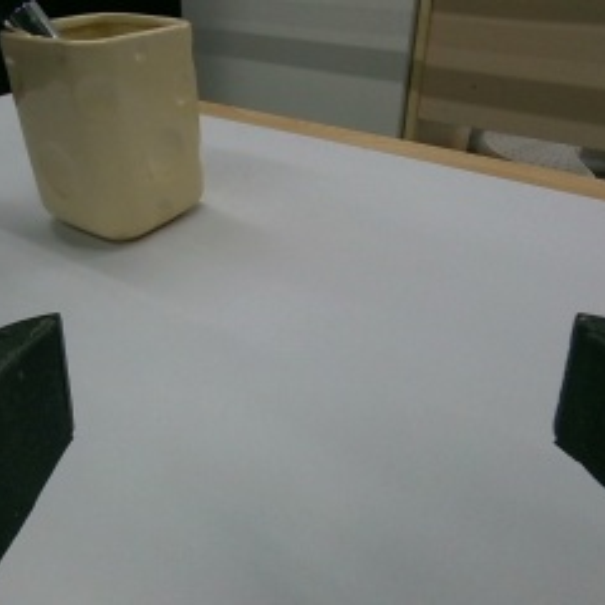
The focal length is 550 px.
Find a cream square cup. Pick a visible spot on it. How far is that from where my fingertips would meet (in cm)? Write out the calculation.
Where the fingertips would meet: at (306, 334), depth ≈ 11.2 cm
Cream square cup: at (102, 81), depth ≈ 26.2 cm
Forward = object depth - fingertip depth = 26.2 - 11.2 = 15.0 cm
Right of the fingertips ≈ -8.6 cm
Down from the fingertips ≈ -11.2 cm
Straight-line distance = √(forward² + right² + down²) = √(15.0² + (-8.6)² + (-11.2)²) = 20.6 cm
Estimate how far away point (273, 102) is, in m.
1.65
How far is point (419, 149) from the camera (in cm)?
49.5
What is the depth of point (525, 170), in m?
0.45
